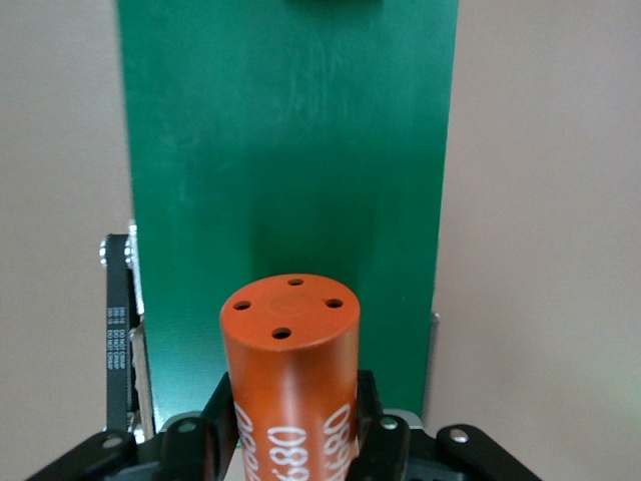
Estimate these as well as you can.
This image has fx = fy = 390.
Quick one: depth of the orange cylinder at (293, 371)? (in mm) A rough figure will do. Don't use digits.
=> One hundred six millimetres
Report the depth value at the point at (504, 419). (in mm) A rough figure will do. Don't use digits.
=> Three hundred thirty millimetres
The point at (341, 263) or the point at (43, 278): which one is farther away from the camera?
=> The point at (43, 278)
Please tell me the depth of the point at (162, 142) as seen from the camera. (in mm) A rough figure will do. Don't use digits.
=> One hundred sixty-nine millimetres
Distance of the point at (444, 346) from camera < 200 millimetres? True or false?
=> False
How far from the camera would you say the point at (361, 403) is? (in mm) A rough figure will do. Don't use digits.
=> One hundred thirty-one millimetres
How far is the point at (112, 52) from me, looking through this camera? (in mm) A rough figure will do. Don't use digits.
=> Two hundred twenty-one millimetres
